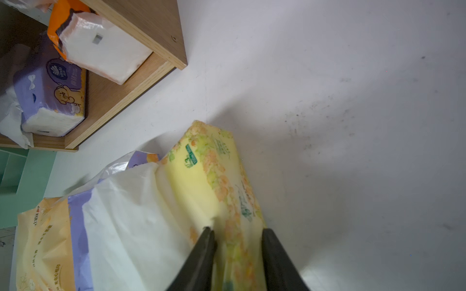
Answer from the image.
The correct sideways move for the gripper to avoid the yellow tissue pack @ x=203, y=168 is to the right.
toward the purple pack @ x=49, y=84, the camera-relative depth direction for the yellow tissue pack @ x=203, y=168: farther
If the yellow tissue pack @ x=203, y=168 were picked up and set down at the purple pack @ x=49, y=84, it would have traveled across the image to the left.
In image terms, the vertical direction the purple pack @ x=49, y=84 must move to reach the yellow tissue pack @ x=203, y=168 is down.
